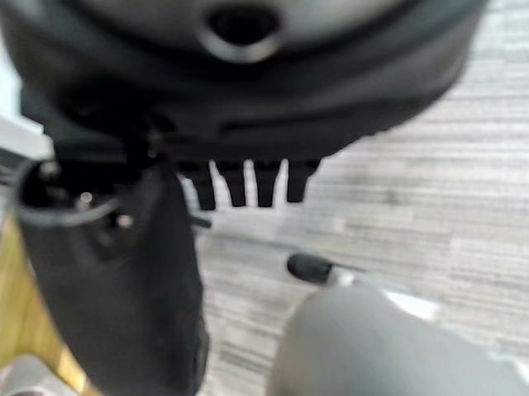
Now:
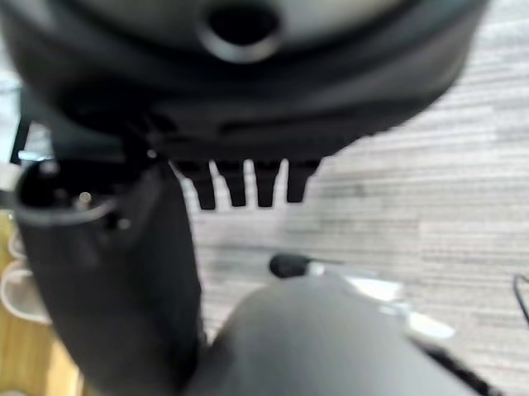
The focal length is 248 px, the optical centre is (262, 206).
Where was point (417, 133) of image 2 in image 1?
[459, 143]
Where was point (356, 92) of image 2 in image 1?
on the gripper
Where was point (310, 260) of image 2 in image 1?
[331, 264]
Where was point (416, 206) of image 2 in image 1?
[449, 221]
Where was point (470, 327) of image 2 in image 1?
[492, 352]
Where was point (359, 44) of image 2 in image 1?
on the gripper
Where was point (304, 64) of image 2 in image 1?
on the gripper
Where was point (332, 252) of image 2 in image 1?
[354, 258]
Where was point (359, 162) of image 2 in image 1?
[393, 167]
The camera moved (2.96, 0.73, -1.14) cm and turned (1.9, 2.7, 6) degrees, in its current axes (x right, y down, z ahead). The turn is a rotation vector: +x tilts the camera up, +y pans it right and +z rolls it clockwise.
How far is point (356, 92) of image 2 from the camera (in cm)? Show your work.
Match in image 1: it moves with the camera, so can't triangulate
Estimated depth ≈ 5.3 cm
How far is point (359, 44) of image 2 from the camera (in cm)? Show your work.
Match in image 1: it moves with the camera, so can't triangulate
Estimated depth ≈ 4.7 cm
